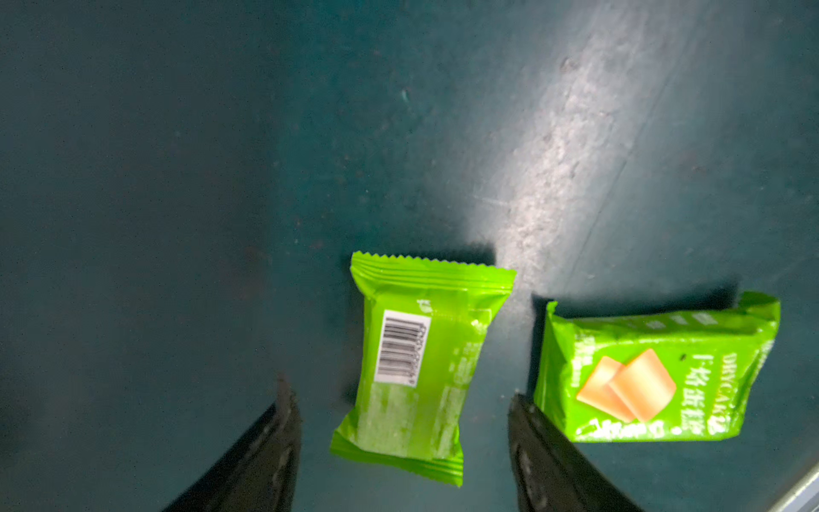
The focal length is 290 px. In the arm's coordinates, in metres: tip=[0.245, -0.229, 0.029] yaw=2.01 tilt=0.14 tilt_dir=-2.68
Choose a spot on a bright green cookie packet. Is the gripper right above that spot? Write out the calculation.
Bright green cookie packet: pixel (416, 362)
Where the gripper would land: (405, 400)
Gap right in the image ≈ 0.004 m
Gap up in the image ≈ 0.015 m
Image right, in the arm's axes = (cos(yaw), sin(yaw)) = (cos(2.01), sin(2.01)) = (-0.425, 0.905)
Image up, in the arm's axes = (-sin(yaw), cos(yaw)) = (-0.905, -0.425)
Move = gap right × image right + gap up × image up = 0.004 × (-0.425, 0.905) + 0.015 × (-0.905, -0.425) = (-0.015, -0.003) m
New position = tip + move = (0.245, -0.229) + (-0.015, -0.003) = (0.230, -0.232) m
Length of the move = √((-0.015)² + (-0.003)²) = 0.015 m
Lined up (within 0.02 m)? 0.015 < 0.02, so yes
